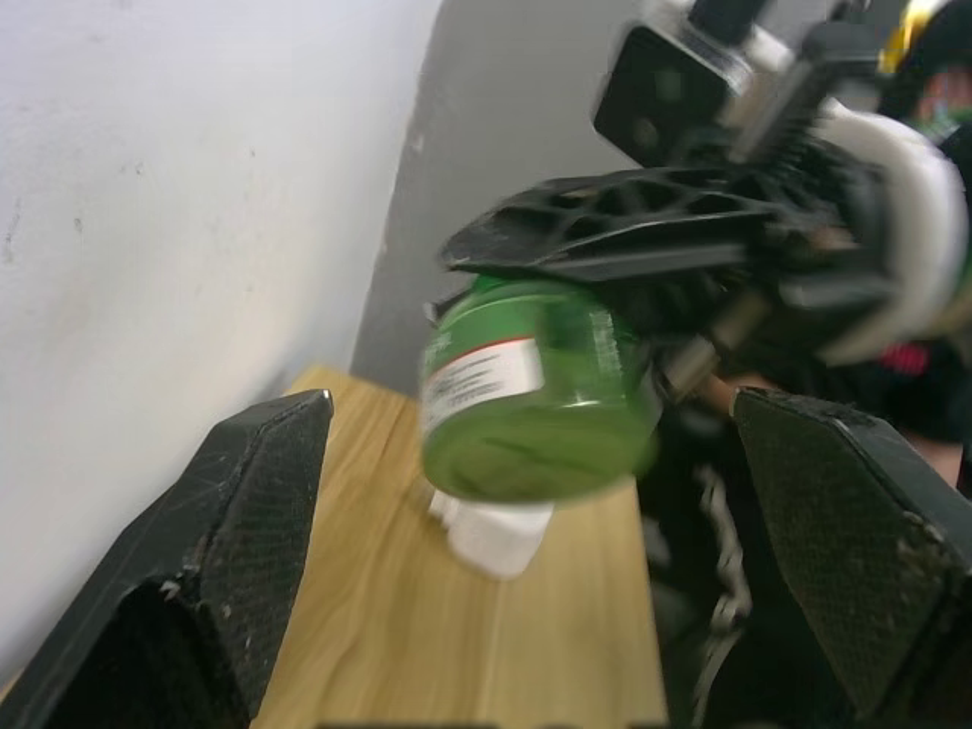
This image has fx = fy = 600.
[INFO] the bottle near [538, 413] breadth: 0.044 m
[INFO] the bottle near [538, 413] z distance from camera: 0.112 m
